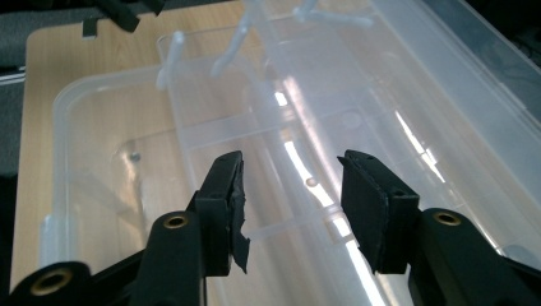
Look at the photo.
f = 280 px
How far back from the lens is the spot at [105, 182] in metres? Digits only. 0.325
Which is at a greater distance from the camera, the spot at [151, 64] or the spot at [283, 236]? spot at [151, 64]
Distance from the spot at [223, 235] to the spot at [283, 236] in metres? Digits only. 0.246
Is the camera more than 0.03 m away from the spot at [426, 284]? yes
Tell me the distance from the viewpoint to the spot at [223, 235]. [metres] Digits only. 0.074
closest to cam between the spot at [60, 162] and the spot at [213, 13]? spot at [60, 162]
